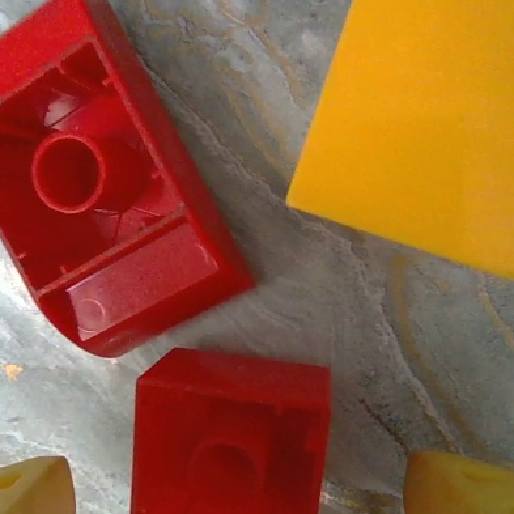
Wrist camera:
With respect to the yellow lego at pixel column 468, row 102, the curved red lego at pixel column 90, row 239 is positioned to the left in the frame.
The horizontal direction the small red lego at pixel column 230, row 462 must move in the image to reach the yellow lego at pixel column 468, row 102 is right.
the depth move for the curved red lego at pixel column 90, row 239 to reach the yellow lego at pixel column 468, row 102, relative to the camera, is closer
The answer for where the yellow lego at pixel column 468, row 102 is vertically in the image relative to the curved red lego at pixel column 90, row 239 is up.
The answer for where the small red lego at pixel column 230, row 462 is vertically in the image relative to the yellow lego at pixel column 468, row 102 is down.
